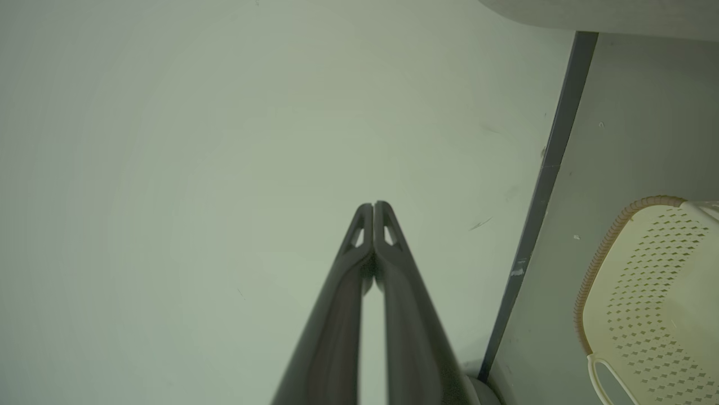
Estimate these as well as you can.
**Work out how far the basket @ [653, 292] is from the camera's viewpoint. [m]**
0.389 m.

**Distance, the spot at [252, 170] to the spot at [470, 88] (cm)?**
43.1 cm.

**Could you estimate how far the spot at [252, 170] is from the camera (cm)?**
54.0 cm.

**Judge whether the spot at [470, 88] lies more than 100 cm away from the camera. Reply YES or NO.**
NO.

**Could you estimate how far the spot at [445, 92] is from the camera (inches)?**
19.7 in.

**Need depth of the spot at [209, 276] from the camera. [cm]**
67.0 cm.

